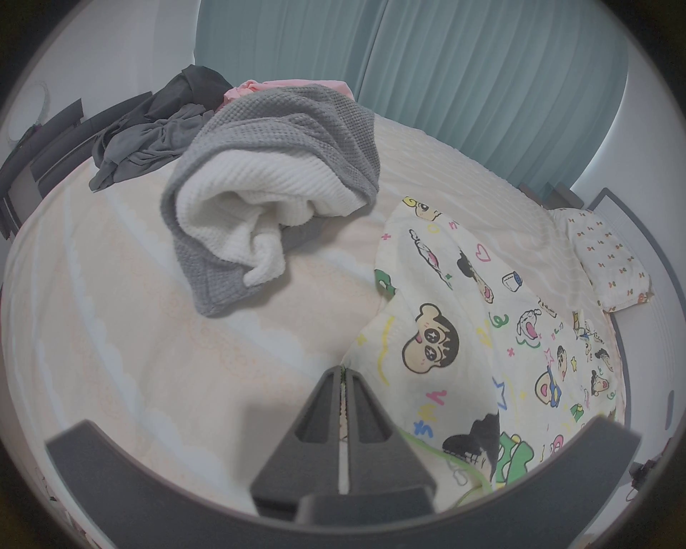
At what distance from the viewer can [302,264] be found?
13.2 cm

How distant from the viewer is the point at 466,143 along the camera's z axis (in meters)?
0.917

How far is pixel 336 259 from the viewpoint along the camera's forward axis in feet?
0.461

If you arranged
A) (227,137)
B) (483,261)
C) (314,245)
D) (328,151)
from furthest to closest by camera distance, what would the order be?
(483,261) > (314,245) > (328,151) > (227,137)

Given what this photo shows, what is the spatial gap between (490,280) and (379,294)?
130mm

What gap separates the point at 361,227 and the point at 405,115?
51.56 inches

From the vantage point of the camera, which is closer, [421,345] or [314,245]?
[421,345]

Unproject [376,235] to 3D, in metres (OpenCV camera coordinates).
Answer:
(0.031, -0.036, 0.167)

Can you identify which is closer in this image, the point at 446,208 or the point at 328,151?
the point at 328,151

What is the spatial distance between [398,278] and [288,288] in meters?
0.074

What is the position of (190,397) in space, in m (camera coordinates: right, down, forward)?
(-0.078, 0.063, 0.067)

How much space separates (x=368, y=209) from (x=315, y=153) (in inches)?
4.15

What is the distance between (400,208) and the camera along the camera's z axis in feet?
0.601

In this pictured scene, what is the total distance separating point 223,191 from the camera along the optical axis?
0.249ft

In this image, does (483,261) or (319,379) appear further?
(483,261)

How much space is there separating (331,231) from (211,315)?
11.2 centimetres

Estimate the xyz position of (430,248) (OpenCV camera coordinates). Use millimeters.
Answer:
(74, -22, 146)

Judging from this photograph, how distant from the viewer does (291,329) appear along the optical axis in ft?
0.338

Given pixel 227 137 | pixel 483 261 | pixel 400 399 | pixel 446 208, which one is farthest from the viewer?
pixel 446 208

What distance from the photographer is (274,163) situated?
7.6cm

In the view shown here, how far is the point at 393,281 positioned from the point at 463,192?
34.2 centimetres

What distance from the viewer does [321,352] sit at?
3.82 inches

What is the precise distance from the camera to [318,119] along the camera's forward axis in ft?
0.323
